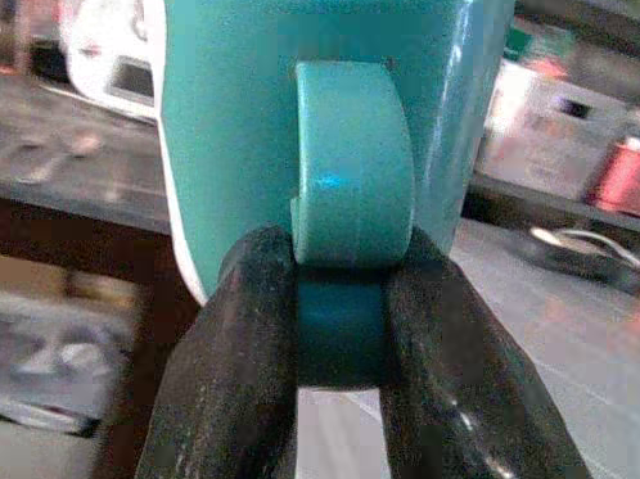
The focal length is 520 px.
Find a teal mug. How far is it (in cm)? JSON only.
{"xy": [316, 104], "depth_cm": 7.7}
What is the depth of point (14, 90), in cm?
84.2
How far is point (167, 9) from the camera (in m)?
0.095
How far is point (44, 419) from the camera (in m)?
0.853
